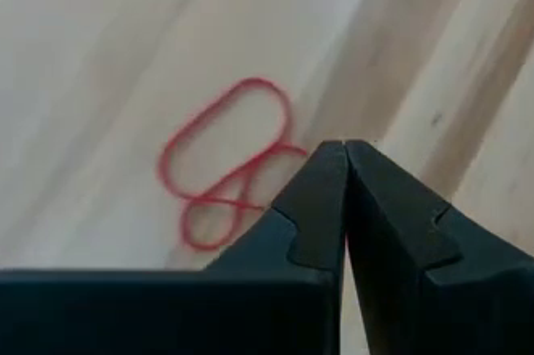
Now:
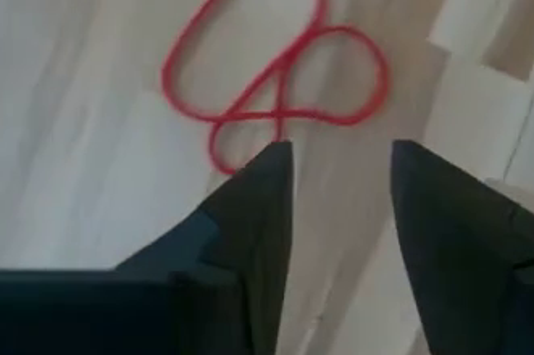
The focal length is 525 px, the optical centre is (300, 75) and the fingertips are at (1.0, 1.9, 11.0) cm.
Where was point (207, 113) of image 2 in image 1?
[187, 192]
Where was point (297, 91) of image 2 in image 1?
[256, 189]
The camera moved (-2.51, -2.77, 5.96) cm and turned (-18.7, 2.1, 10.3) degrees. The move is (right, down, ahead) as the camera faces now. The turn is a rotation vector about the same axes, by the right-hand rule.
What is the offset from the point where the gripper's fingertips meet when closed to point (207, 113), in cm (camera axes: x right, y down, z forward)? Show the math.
Match in image 1: (187, 192)
Lens distortion: small
With the camera's turn undone = (187, 192) rotated by (18.7, -2.1, -10.3) degrees = (177, 39)
Disparity in y = 39 - 113 = -74 px
Pixels from centre = 39 - 75 = -36 px
Depth = (focal length * move down - pixels from centre * move ahead) / disparity = (525 * (-2.77) - (-36) * 5.96) / (-74) = (-1454.25 - (-214.56)) / (-74) = -1239.69 / (-74) = 16.8 cm
Right of the camera = (x - centre x) * depth / focal length = (207 - 300) * 16.8 / 525 = -3.0 cm
Down from the camera = (y - centre y) * depth / focal length = (113 - 75) * 16.8 / 525 = 1.2 cm
From the fingertips = (right, down, depth) - fingertips = (-3.0, 1.2, 16.8) - (1.0, 1.9, 11.0) = (-4.0, -0.7, 5.8) cm
Is that point where the fingertips would close? no
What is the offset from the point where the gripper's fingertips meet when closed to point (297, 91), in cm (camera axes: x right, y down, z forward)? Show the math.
Match in image 1: (256, 189)
Lens distortion: small
With the camera's turn undone = (256, 189) rotated by (18.7, -2.1, -10.3) degrees = (243, 24)
Disparity in y = 24 - 91 = -67 px
Pixels from centre = 24 - 75 = -51 px
Depth = (focal length * move down - pixels from centre * move ahead) / disparity = (525 * (-2.77) - (-51) * 5.96) / (-67) = (-1454.25 - (-303.96)) / (-67) = -1150.29 / (-67) = 17.2 cm
Right of the camera = (x - centre x) * depth / focal length = (297 - 300) * 17.2 / 525 = -0.1 cm
Down from the camera = (y - centre y) * depth / focal length = (91 - 75) * 17.2 / 525 = 0.5 cm
From the fingertips = (right, down, depth) - fingertips = (-0.1, 0.5, 17.2) - (1.0, 1.9, 11.0) = (-1.1, -1.4, 6.2) cm
Is that point where the fingertips would close? no
